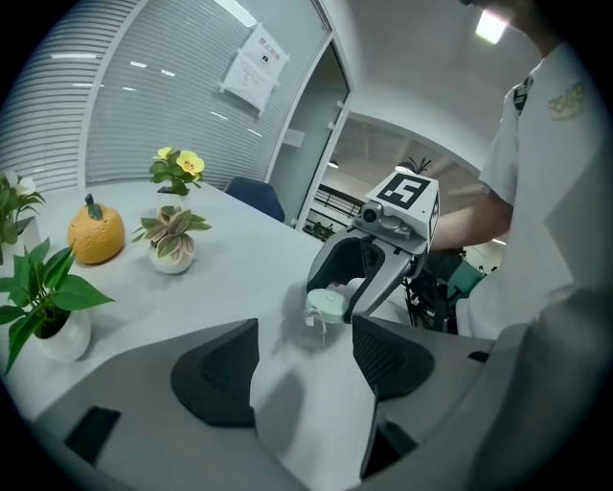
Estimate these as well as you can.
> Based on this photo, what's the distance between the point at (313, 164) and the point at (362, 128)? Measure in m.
2.04 meters
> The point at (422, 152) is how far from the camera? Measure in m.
2.19 meters
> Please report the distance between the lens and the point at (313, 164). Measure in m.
1.75 meters
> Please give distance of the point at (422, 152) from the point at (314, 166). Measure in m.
2.51 meters
